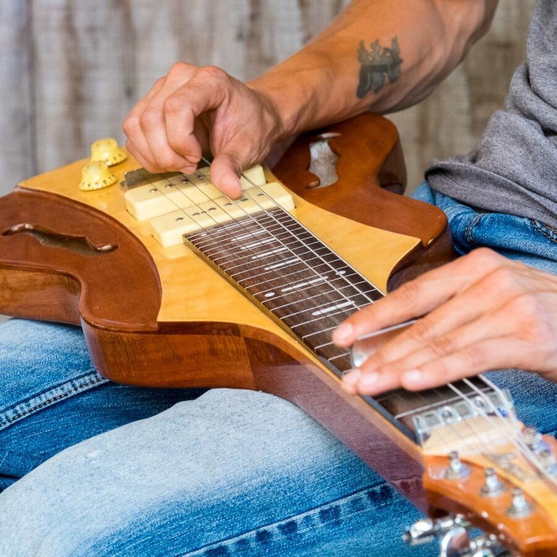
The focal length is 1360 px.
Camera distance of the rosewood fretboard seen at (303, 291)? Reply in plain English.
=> Depth: 138 cm.
